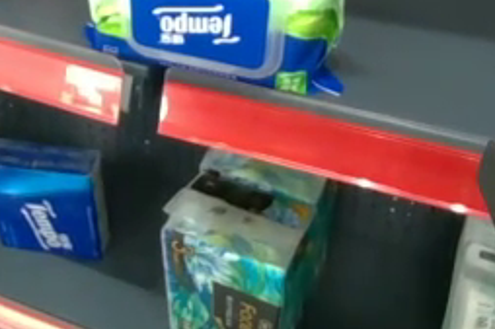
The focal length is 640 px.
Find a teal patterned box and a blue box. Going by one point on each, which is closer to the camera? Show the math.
Teal patterned box: pixel (244, 234), depth ≈ 60.0 cm
Blue box: pixel (45, 187), depth ≈ 72.2 cm
Compare the depths: 60.0 < 72.2
Answer: teal patterned box
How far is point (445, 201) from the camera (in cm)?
40.4
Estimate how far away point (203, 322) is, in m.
0.68
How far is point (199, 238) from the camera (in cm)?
59.9
